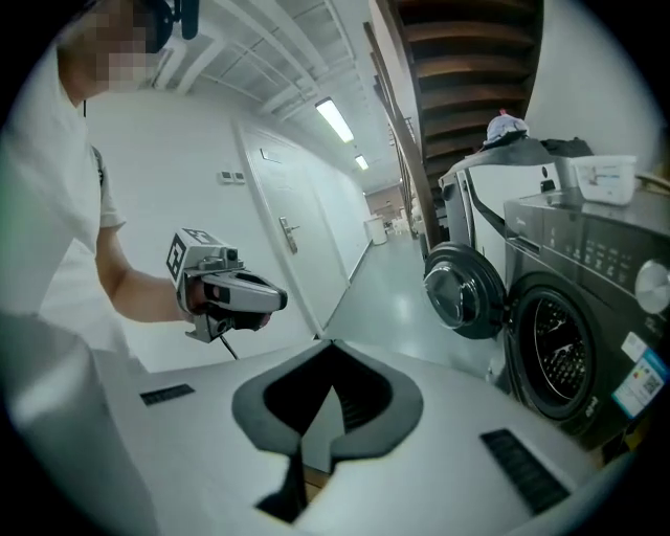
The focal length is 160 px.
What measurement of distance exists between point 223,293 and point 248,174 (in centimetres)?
128.5

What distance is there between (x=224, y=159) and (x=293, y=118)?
1758 millimetres

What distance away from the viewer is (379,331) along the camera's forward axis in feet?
4.192

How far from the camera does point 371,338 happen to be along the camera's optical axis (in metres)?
1.230

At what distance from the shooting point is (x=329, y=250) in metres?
2.054

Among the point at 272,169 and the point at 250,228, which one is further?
the point at 272,169

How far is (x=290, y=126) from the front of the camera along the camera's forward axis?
1.850m

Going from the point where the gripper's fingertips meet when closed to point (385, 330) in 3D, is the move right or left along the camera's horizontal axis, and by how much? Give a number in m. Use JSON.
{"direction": "right", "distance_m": 0.435}

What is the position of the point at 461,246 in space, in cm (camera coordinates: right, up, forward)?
(51.9, 7.1, 55.3)

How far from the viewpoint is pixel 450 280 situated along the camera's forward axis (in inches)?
22.93

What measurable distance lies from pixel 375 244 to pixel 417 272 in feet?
8.191

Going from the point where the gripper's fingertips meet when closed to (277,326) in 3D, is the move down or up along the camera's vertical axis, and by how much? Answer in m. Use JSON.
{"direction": "down", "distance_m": 0.385}

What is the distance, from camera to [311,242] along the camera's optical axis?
5.589ft

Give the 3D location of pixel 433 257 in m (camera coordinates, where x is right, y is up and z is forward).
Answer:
(0.497, 0.034, 0.725)

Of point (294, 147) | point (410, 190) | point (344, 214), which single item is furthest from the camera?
point (344, 214)

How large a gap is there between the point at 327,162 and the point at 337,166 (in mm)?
750

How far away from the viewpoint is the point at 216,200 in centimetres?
78.7

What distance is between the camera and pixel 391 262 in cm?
277.8

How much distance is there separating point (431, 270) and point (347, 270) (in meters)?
1.723

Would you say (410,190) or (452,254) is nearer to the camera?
(452,254)

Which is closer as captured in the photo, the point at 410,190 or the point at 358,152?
the point at 410,190

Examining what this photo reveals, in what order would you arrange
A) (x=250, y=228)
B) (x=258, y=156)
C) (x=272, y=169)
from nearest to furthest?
1. (x=250, y=228)
2. (x=258, y=156)
3. (x=272, y=169)

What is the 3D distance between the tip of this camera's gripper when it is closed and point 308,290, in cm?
137.7

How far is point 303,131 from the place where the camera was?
2.198 meters

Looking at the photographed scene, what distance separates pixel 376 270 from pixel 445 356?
1.885m

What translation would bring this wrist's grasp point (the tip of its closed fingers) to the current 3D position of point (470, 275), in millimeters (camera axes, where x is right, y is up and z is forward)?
(541, 5, 408)

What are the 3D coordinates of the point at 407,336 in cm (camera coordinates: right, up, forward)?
(56.0, -56.8, 110.5)
